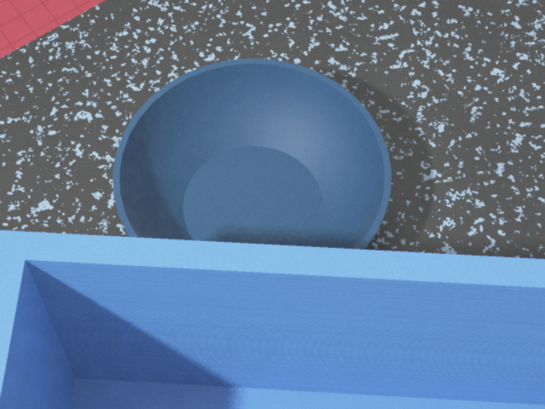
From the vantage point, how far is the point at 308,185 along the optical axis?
1.804ft

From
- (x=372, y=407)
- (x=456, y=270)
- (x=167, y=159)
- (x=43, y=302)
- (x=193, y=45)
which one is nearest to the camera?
(x=456, y=270)

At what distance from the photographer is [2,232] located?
408 millimetres

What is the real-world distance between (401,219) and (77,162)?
0.517 ft

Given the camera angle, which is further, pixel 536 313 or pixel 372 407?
pixel 372 407

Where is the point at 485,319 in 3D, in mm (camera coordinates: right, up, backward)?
(78, -42, -423)

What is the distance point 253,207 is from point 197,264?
0.475ft

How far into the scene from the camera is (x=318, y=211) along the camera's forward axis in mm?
543

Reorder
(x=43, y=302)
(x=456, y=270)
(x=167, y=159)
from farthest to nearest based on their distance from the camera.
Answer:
(x=167, y=159) > (x=43, y=302) > (x=456, y=270)

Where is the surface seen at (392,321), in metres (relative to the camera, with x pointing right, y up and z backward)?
(0.045, -0.043, -0.431)

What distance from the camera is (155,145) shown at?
54.2cm

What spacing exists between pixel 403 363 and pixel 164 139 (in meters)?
0.160

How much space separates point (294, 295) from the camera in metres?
0.415

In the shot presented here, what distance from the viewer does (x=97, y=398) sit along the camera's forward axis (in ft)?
1.643

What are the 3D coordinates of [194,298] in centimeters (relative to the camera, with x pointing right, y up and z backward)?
(-2.8, -3.4, -42.3)

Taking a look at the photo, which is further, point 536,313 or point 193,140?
point 193,140

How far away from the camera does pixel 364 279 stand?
1.314ft

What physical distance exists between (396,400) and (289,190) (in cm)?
11.3

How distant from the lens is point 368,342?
449 mm

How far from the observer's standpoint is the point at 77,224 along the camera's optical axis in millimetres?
545

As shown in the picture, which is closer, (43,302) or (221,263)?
(221,263)

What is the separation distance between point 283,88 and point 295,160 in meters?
0.035
